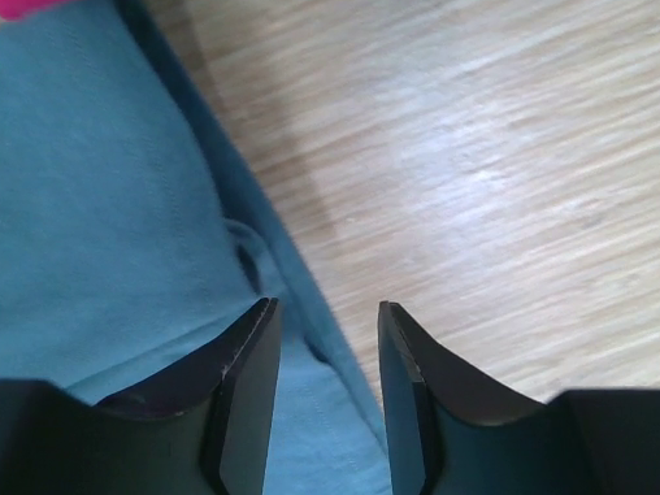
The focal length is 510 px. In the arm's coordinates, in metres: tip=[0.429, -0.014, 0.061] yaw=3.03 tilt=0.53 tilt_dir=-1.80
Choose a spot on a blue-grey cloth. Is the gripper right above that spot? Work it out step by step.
Blue-grey cloth: pixel (98, 231)
Where the gripper would land: (320, 255)
Offset right in the image: about -0.070 m
Offset up in the image: about 0.018 m
Image right, in the arm's axes = (cos(yaw), sin(yaw)) = (cos(3.03), sin(3.03)) = (-0.994, 0.111)
Image up, in the arm's axes = (-sin(yaw), cos(yaw)) = (-0.111, -0.994)
Move = offset right * image right + offset up * image up = -0.070 * (-0.994, 0.111) + 0.018 * (-0.111, -0.994) = (0.068, -0.026) m
New position = tip + move = (0.429, -0.014) + (0.068, -0.026) = (0.497, -0.040) m
Length of the move = sqrt(0.068^2 + (-0.026)^2) = 0.073 m
Lined up (within 0.02 m)? 0.073 >= 0.02, so no
